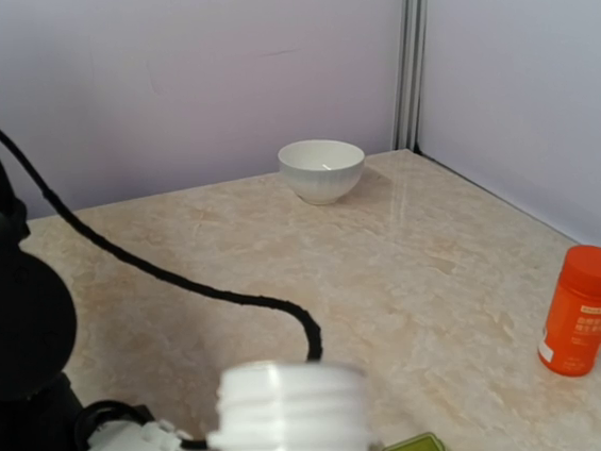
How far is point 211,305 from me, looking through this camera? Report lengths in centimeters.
~54.0cm

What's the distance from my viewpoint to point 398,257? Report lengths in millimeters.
~625mm

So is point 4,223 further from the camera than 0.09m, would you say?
yes

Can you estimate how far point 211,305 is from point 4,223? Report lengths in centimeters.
~36.0cm

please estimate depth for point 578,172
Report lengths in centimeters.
~67.6cm

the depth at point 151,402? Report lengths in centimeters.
~42.2cm

